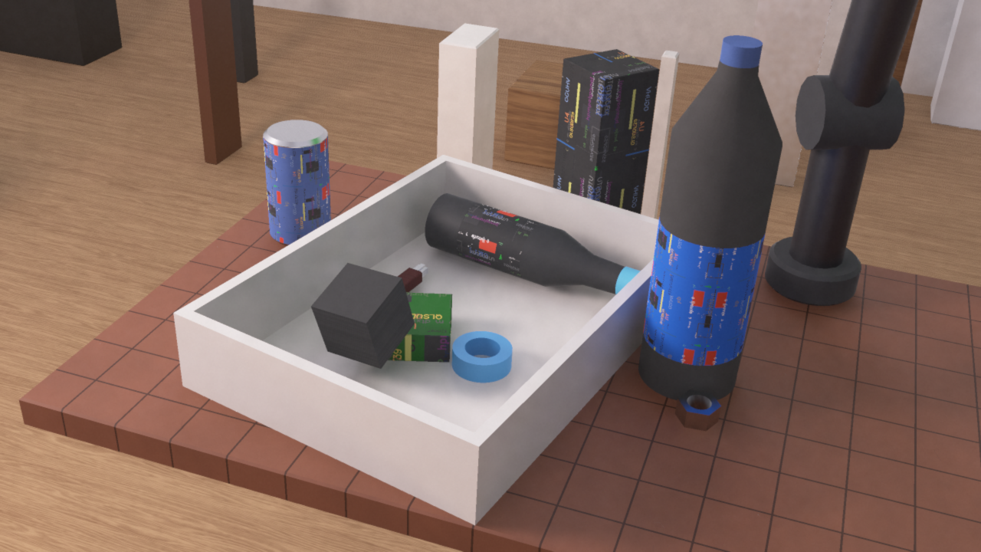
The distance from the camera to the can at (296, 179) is 1.095 metres.
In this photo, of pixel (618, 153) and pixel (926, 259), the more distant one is pixel (926, 259).
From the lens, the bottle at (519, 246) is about 1.061 metres away.
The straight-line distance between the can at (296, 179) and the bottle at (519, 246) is 0.240 metres.
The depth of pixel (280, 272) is 0.973 metres.
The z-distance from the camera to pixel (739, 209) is 0.838 metres.
